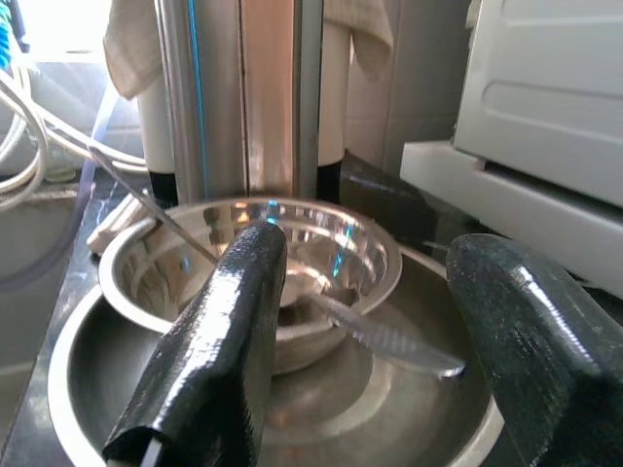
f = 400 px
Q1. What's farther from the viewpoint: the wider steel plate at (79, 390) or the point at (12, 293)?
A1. point at (12, 293)

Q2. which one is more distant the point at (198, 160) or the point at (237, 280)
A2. point at (198, 160)

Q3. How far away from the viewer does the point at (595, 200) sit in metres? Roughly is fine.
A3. 0.34

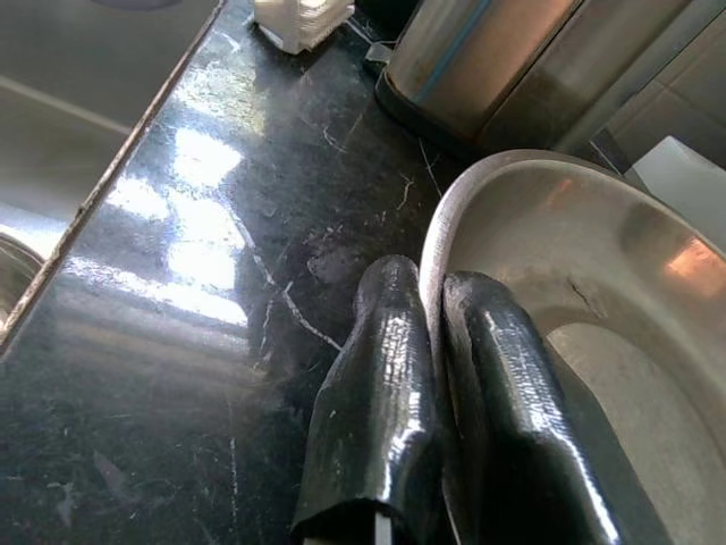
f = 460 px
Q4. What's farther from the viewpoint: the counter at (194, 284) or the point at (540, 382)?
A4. counter at (194, 284)

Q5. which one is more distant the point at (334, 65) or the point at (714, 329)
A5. point at (334, 65)

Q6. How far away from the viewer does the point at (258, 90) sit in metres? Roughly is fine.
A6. 0.19

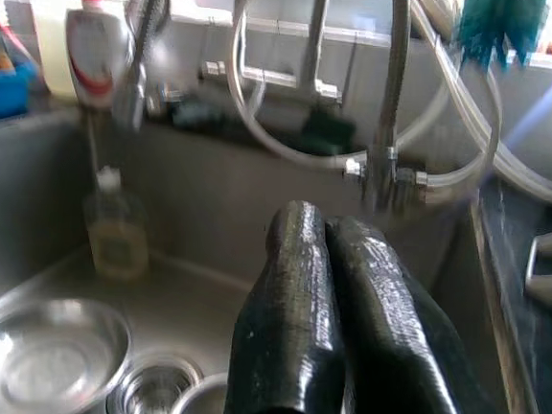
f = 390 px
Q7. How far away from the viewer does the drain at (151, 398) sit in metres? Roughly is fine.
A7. 0.44

